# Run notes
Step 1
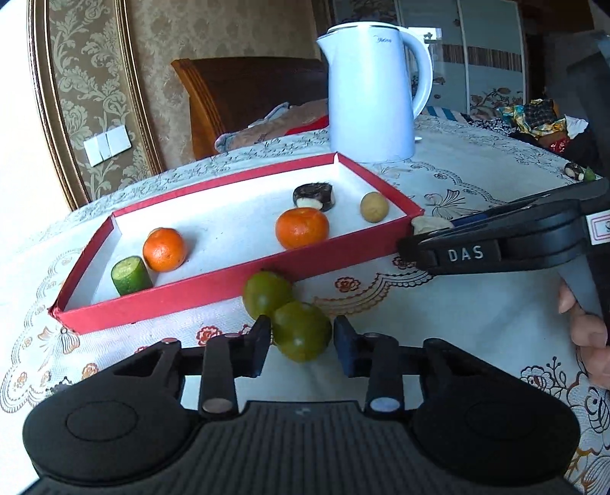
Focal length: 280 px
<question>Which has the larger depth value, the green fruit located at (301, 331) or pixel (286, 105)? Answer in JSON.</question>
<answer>{"estimate": "pixel (286, 105)"}</answer>
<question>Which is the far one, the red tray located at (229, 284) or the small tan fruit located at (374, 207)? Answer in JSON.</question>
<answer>{"estimate": "small tan fruit"}</answer>
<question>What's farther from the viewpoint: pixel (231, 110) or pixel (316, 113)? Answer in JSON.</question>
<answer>{"estimate": "pixel (316, 113)"}</answer>
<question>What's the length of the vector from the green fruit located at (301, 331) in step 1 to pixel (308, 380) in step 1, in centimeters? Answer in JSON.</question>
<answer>{"estimate_cm": 3.4}</answer>
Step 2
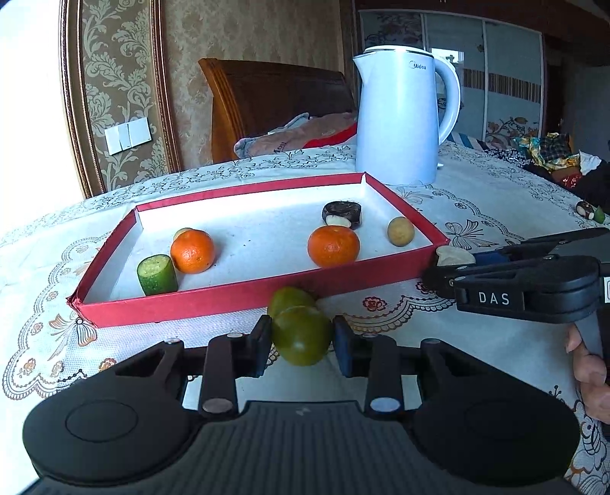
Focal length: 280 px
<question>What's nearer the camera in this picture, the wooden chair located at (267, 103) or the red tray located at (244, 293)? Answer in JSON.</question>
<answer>{"estimate": "red tray"}</answer>
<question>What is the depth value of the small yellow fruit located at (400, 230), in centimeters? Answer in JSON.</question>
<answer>{"estimate_cm": 26.8}</answer>
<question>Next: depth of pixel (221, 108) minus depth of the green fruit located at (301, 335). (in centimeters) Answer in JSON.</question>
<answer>{"estimate_cm": 92.5}</answer>
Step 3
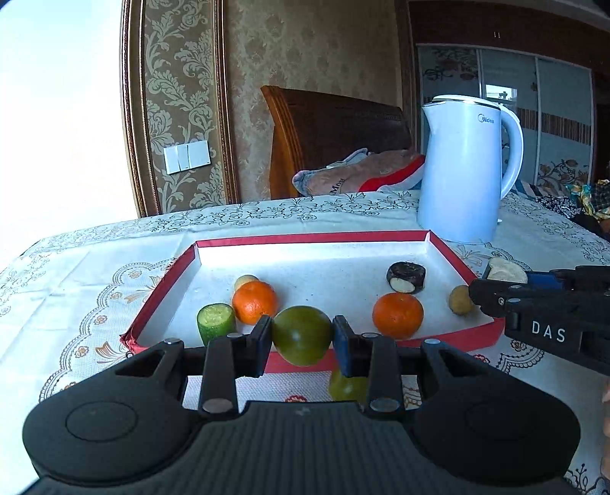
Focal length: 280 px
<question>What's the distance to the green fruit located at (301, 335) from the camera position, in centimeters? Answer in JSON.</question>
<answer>{"estimate_cm": 13.7}</answer>
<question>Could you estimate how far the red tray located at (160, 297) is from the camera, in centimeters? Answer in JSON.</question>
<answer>{"estimate_cm": 26.3}</answer>
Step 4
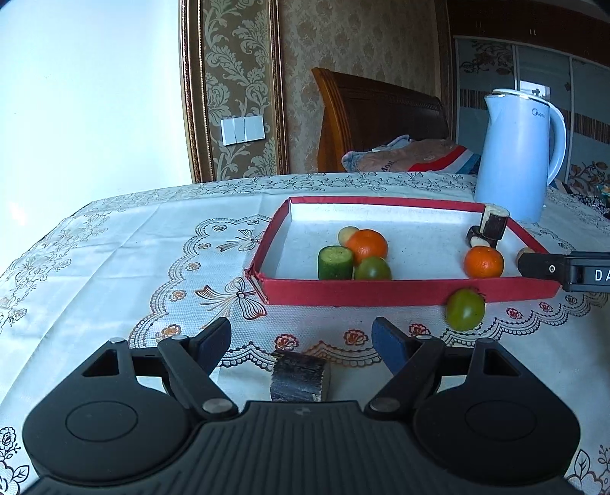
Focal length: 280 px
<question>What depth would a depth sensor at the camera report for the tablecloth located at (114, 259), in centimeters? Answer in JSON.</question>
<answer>{"estimate_cm": 32.7}</answer>
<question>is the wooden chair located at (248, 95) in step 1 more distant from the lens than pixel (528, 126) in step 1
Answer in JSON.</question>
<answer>{"estimate": true}</answer>
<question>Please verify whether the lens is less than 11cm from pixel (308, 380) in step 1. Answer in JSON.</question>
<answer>{"estimate": false}</answer>
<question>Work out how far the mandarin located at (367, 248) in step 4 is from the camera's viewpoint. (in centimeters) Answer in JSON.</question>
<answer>{"estimate_cm": 27.1}</answer>
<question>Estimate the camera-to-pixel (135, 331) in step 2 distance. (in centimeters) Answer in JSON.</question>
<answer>{"estimate_cm": 19.4}</answer>
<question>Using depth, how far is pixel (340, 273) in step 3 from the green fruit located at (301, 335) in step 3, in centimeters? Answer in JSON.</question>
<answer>{"estimate_cm": 20.2}</answer>
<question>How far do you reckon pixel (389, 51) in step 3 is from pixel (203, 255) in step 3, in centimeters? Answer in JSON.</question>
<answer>{"estimate_cm": 268.0}</answer>
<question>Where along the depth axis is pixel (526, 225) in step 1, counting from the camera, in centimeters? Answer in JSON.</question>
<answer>{"estimate_cm": 8.3}</answer>
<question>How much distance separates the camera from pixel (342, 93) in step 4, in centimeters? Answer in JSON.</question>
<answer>{"estimate_cm": 116.1}</answer>
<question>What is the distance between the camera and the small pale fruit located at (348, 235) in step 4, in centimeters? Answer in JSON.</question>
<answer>{"estimate_cm": 30.7}</answer>
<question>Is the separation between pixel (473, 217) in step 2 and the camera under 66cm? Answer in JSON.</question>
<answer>{"estimate": true}</answer>
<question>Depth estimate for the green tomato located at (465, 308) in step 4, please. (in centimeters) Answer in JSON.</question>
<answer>{"estimate_cm": 19.6}</answer>
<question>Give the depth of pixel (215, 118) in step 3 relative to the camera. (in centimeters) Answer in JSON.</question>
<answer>{"estimate_cm": 92.5}</answer>
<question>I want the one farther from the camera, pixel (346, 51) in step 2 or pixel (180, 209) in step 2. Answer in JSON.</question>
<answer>{"estimate": "pixel (346, 51) in step 2"}</answer>
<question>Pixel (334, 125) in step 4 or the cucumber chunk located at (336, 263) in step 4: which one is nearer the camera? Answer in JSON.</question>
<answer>{"estimate": "cucumber chunk located at (336, 263) in step 4"}</answer>
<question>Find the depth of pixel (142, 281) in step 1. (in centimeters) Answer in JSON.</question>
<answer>{"estimate_cm": 21.2}</answer>
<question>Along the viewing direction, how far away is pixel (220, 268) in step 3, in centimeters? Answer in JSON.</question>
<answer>{"estimate_cm": 35.7}</answer>
